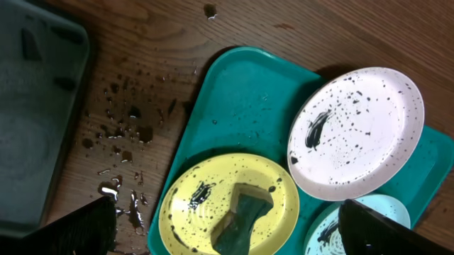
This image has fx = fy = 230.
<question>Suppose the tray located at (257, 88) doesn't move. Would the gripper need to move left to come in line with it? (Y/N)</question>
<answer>N.</answer>
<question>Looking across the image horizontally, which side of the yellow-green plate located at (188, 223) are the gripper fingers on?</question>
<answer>right</answer>
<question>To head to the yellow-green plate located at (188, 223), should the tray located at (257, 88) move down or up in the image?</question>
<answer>down</answer>
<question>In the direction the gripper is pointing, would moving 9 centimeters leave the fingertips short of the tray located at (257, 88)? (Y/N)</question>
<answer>Y.</answer>
